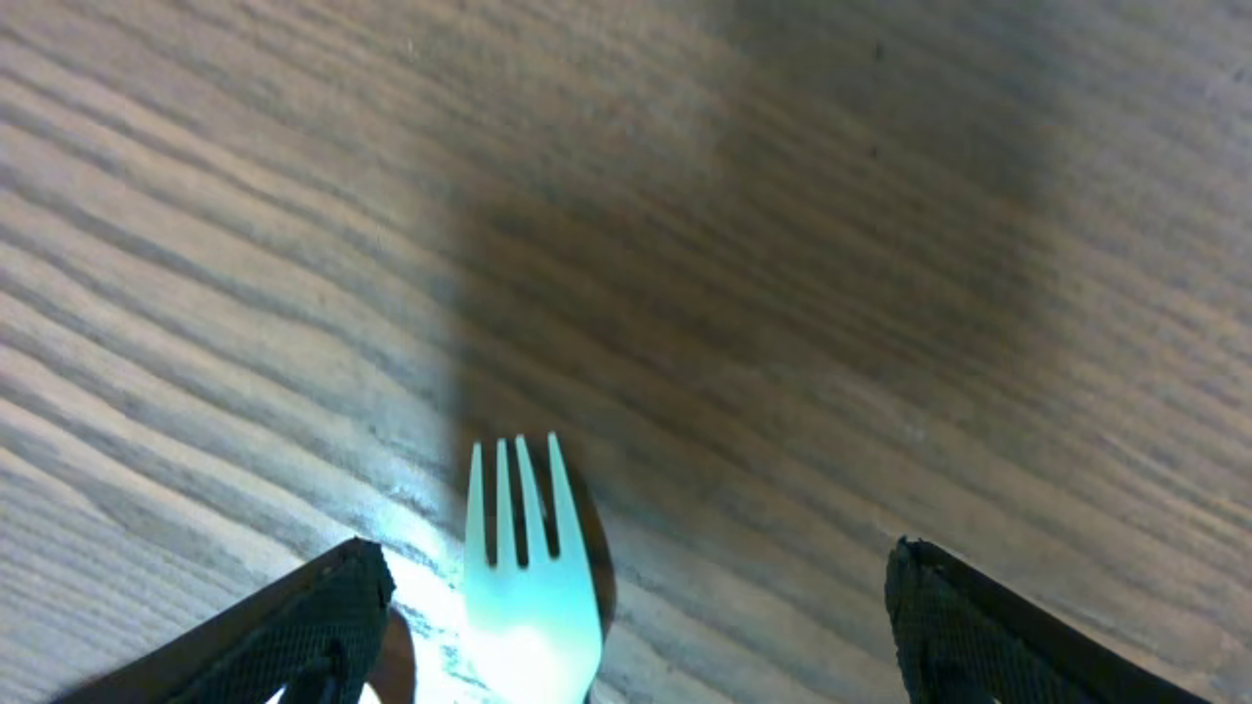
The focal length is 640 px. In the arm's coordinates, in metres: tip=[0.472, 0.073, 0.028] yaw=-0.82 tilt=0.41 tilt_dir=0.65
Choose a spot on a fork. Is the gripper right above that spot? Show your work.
Fork: pixel (533, 616)
Where the gripper would land: (618, 506)
Error right in the picture ~ -0.016 m
Error up in the picture ~ -0.019 m
Picture right, in the arm's axes = (cos(yaw), sin(yaw)) = (cos(-0.82), sin(-0.82)) = (0.682, -0.731)
Picture up, in the arm's axes = (-sin(yaw), cos(yaw)) = (0.731, 0.682)
Move = error right * picture right + error up * picture up = -0.016 * (0.682, -0.731) + (-0.019) * (0.731, 0.682) = (-0.025, -0.001) m
New position = tip + move = (0.472, 0.073) + (-0.025, -0.001) = (0.447, 0.072) m
Distance to move = sqrt((-0.025)**2 + (-0.001)**2) = 0.025 m
Lined up (within 0.02 m)? 0.025 >= 0.02, so no
